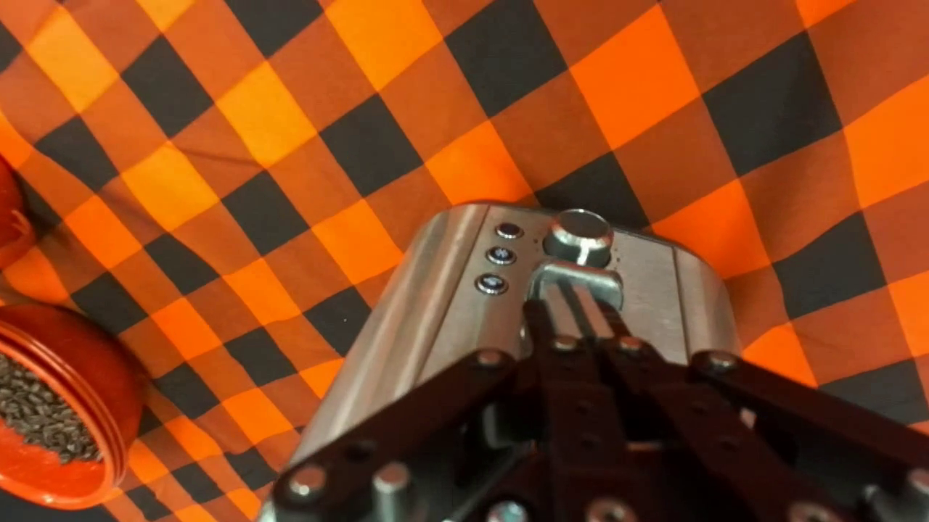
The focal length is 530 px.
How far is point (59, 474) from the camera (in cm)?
41.0
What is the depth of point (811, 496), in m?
0.075
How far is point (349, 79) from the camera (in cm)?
25.0
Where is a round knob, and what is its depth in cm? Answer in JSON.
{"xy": [578, 240], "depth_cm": 19.4}
